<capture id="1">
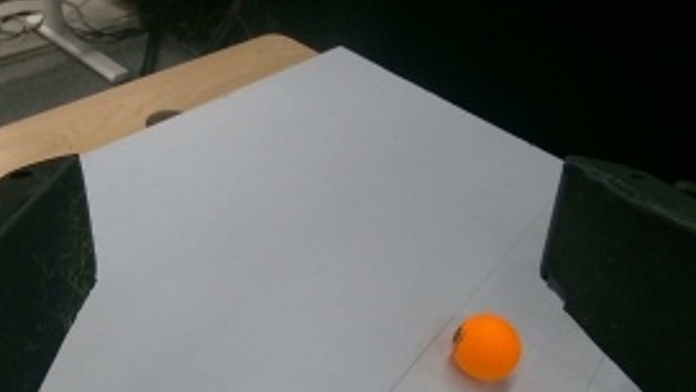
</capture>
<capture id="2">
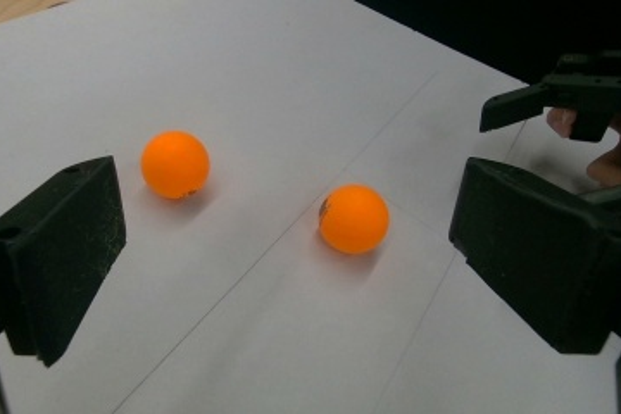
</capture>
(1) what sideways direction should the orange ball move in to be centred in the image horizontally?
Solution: right
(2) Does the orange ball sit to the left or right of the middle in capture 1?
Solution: right
